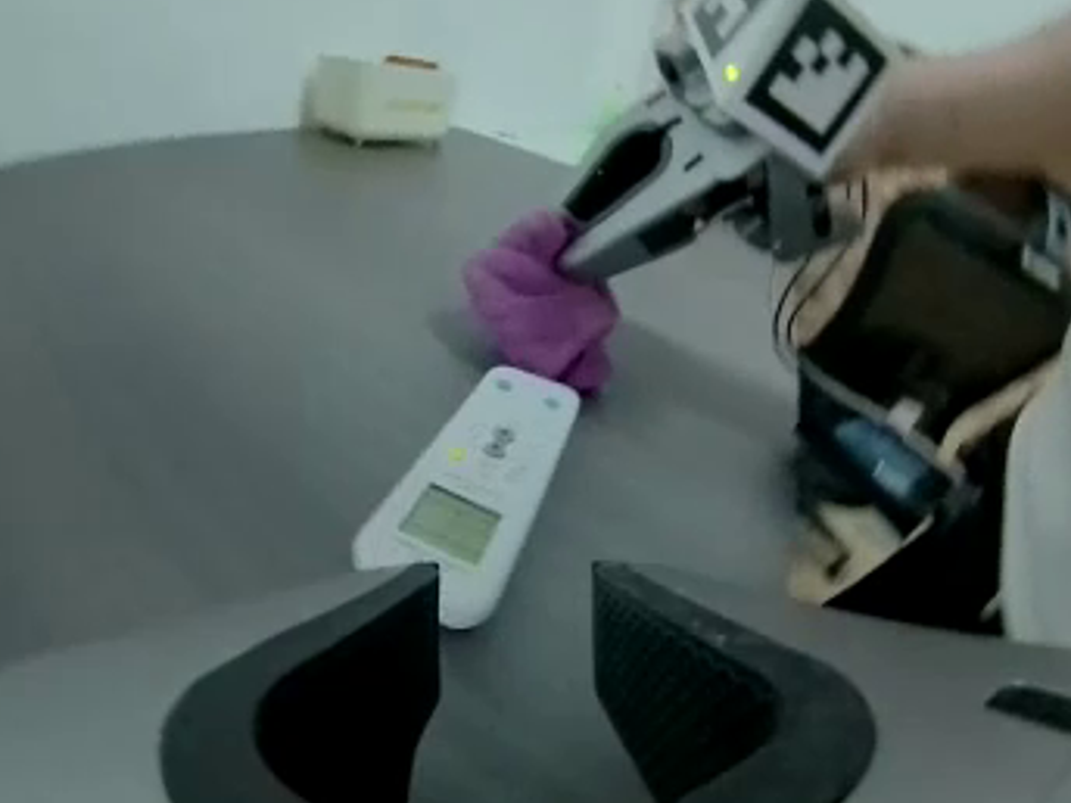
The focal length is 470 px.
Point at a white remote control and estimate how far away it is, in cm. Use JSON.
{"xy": [477, 490], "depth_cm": 17.2}
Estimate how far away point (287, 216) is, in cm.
39.2
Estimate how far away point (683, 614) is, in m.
0.07
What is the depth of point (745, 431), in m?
0.29
